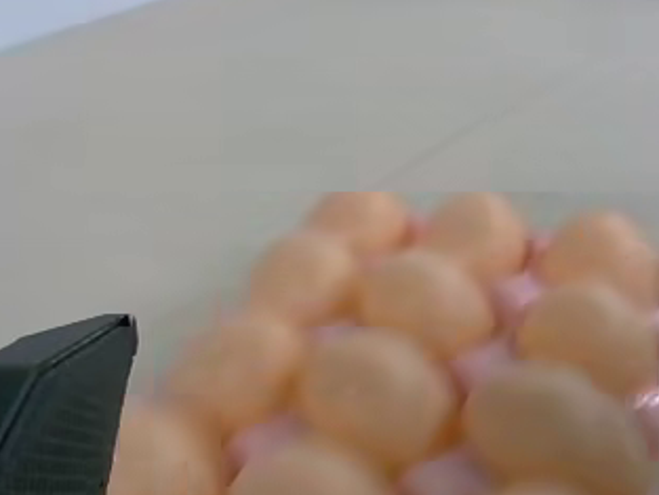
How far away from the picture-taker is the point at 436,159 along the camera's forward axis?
0.43 m

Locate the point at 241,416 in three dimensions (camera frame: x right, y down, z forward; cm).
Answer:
(-2.1, 4.1, 19.9)

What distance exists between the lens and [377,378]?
0.20 m

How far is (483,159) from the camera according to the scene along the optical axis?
425 millimetres

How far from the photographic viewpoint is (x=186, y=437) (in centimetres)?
18.9

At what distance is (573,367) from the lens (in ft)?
0.67

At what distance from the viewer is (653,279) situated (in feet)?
0.83

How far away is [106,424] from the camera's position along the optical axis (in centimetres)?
9.2

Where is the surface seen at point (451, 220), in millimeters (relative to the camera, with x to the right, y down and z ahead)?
(39, -8, 263)

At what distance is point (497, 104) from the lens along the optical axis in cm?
49.2

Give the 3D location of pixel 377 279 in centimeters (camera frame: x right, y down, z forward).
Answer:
(1.4, 0.9, 23.9)

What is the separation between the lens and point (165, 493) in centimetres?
17.5
